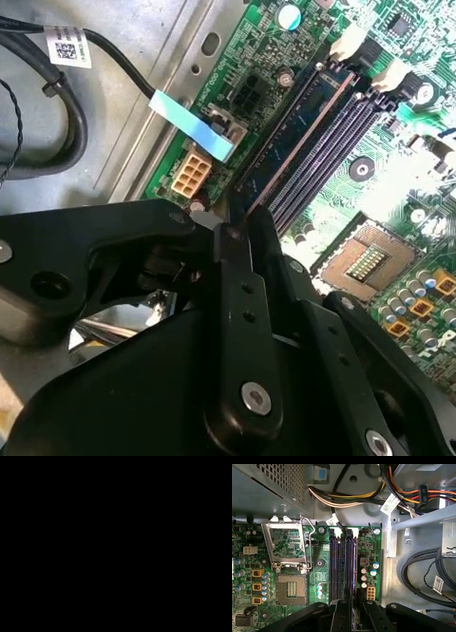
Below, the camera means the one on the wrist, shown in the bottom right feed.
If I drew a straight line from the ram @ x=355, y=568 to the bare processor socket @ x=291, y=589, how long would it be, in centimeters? 9.2 centimeters.
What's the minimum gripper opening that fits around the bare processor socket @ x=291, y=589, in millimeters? 39 millimeters.
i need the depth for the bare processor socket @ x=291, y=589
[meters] 0.184 meters.
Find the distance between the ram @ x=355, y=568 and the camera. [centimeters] 16.3 centimeters.
